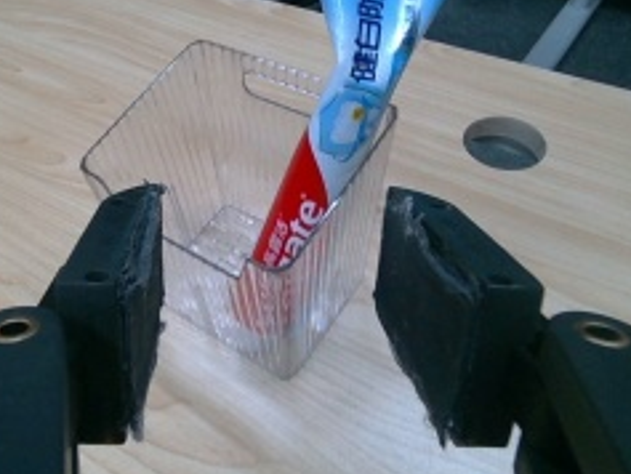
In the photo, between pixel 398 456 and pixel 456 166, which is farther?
pixel 456 166

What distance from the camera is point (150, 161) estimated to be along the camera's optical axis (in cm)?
27.8

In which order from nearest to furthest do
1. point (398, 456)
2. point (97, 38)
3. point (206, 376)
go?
1. point (398, 456)
2. point (206, 376)
3. point (97, 38)

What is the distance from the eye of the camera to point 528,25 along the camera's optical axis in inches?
60.47

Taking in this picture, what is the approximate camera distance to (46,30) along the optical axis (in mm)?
490

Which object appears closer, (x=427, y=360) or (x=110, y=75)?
(x=427, y=360)

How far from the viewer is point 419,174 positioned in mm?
376

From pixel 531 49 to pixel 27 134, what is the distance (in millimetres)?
1350

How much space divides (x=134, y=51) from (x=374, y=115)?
32.6 centimetres

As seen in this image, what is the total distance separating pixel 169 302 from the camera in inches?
12.06

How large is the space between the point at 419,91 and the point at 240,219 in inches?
6.53

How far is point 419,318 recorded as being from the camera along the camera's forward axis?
0.091 metres

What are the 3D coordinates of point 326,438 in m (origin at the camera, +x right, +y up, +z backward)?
(0.004, -0.093, -0.277)

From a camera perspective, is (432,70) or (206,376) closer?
(206,376)

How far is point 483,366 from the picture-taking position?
7.9 cm

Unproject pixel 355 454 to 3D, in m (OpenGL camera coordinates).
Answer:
(0.017, -0.098, -0.273)

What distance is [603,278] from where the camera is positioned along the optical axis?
330mm

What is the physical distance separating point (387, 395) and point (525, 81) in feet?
0.847

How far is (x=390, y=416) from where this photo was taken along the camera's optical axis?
28.3cm

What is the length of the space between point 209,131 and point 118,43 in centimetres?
22.4

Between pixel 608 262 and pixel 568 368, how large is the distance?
0.296m

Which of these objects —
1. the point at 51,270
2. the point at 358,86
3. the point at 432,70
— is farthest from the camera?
the point at 432,70

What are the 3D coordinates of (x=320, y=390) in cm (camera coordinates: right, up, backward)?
(0.2, -7.5, -29.0)
